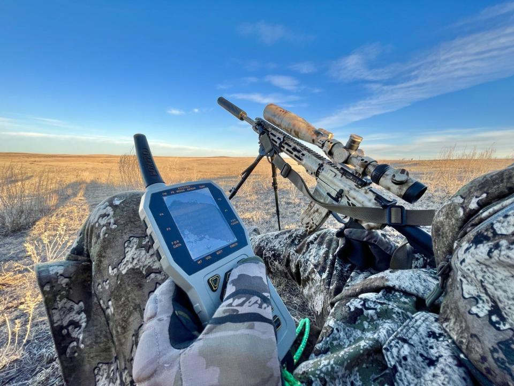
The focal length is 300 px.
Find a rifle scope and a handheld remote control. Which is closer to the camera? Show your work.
Rifle scope: at (347, 153), depth ≈ 59.5 cm
Handheld remote control: at (199, 242), depth ≈ 29.7 cm
Depths: 29.7 < 59.5
Closer: handheld remote control
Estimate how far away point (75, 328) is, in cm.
36.8
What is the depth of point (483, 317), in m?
0.216
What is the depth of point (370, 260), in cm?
42.5
